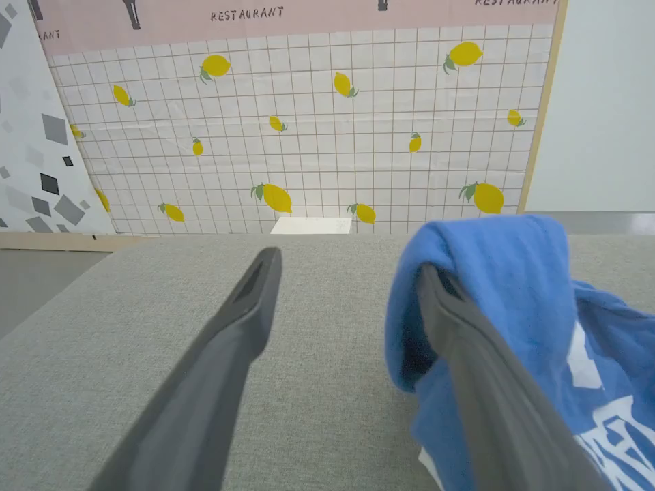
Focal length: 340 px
camera range to the spot at x=104, y=193 = 104.5 centimeters
the spot at x=166, y=170 depth (from camera) = 97.7 centimeters
the spot at x=85, y=256 depth estimate = 117.1 centimeters
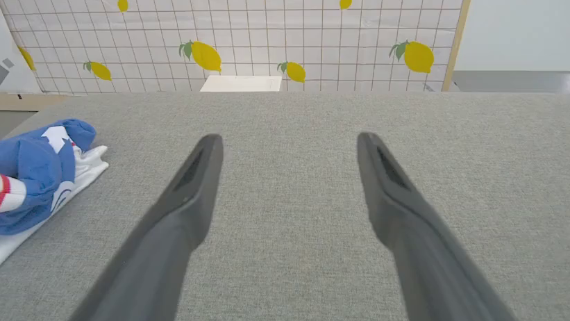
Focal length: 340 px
camera range to the spot at x=304, y=0 = 82.3 centimeters
the spot at x=511, y=73 depth (from camera) = 110.5 centimeters
the spot at x=33, y=274 depth estimate = 24.5 centimeters
